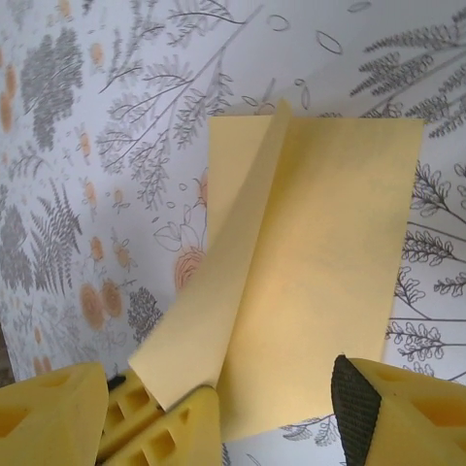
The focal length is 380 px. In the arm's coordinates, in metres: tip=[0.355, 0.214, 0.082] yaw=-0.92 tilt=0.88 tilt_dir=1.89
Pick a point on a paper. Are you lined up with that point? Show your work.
Paper: at (323, 259)
Where the gripper would land, going straight down: (360, 305)
Offset right in the picture ≈ -0.015 m
Offset up in the picture ≈ 0.014 m
Picture right, in the arm's axes = (cos(yaw), sin(yaw)) = (cos(-0.92), sin(-0.92)) = (0.606, -0.796)
Picture up, in the arm's axes = (-sin(yaw), cos(yaw)) = (0.796, 0.606)
Move = offset right · picture right + offset up · picture up = -0.015 · (0.606, -0.796) + 0.014 · (0.796, 0.606) = (0.002, 0.020) m
New position = tip + move = (0.355, 0.214) + (0.002, 0.020) = (0.357, 0.234) m
Length of the move = √(0.002² + 0.020²) = 0.02010 m
Lined up (within 0.02 m)? 0.02010 ≥ 0.02, so no
